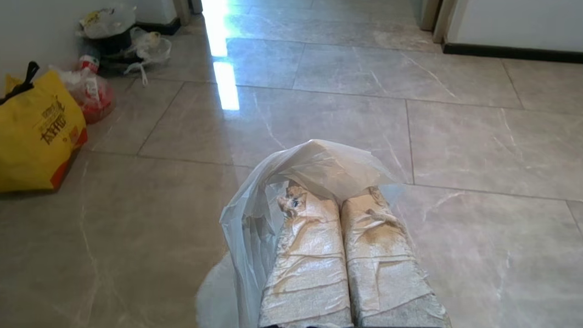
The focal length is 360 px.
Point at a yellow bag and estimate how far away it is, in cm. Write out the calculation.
Location: (21, 138)
Endpoints: (3, 98), (59, 184)
Span in pixels = sqrt((59 - 3)^2 + (184 - 98)^2) = 103 px
Real span: about 24.6 cm
Distance = focal length * real span / span in pixels = 360 * 24.6 / 103 = 86.0 cm
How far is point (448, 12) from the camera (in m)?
1.46
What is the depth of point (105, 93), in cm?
116.7
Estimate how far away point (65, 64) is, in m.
1.24
